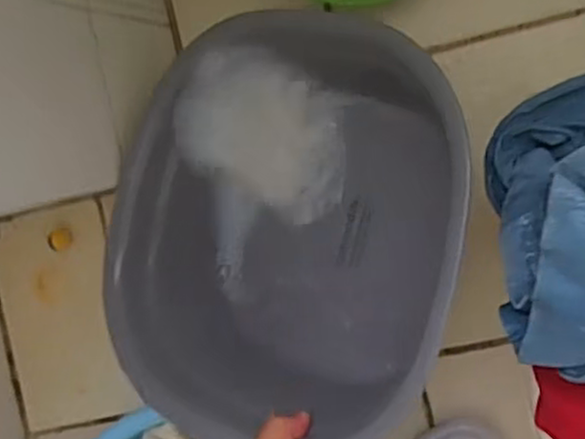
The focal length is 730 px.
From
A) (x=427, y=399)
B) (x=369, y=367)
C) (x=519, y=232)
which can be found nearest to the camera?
(x=519, y=232)

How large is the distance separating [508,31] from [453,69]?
6.8cm

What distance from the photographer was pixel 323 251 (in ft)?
2.034

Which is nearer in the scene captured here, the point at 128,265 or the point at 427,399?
the point at 128,265

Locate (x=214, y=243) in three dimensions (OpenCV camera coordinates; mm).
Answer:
(-63, 17, 654)

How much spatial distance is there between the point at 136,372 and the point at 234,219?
14.7cm

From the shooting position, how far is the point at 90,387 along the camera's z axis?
916 millimetres

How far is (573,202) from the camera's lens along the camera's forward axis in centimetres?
38.8

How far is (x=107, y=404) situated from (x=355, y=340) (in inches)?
17.38

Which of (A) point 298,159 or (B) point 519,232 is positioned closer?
(B) point 519,232

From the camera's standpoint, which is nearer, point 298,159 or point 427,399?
point 298,159

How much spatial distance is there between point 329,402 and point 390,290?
94mm

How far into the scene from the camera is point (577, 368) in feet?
1.399

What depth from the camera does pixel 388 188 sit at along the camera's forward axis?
0.599 meters

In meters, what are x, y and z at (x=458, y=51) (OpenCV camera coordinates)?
(0.171, -0.172, 0.715)

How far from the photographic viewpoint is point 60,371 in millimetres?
898

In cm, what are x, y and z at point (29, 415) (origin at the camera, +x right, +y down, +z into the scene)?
(-28.5, 21.0, 89.5)

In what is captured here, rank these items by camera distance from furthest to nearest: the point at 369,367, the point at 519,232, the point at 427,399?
the point at 427,399 → the point at 369,367 → the point at 519,232

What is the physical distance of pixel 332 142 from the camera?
621 millimetres

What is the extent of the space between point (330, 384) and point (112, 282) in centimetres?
19.4

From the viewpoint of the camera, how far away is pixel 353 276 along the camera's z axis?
60.3cm

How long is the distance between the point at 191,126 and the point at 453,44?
0.281m

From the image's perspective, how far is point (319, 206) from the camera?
24.68 inches
